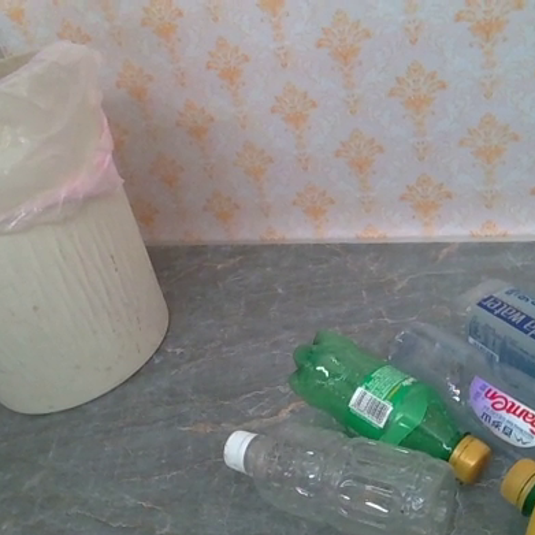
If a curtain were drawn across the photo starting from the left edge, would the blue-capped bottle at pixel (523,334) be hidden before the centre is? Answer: No.
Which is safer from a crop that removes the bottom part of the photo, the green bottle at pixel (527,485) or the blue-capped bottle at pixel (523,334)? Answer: The blue-capped bottle.
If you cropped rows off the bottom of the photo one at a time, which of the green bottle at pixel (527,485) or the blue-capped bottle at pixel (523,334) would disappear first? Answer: The green bottle.
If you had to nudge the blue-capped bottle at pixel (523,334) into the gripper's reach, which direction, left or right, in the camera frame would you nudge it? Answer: Left.
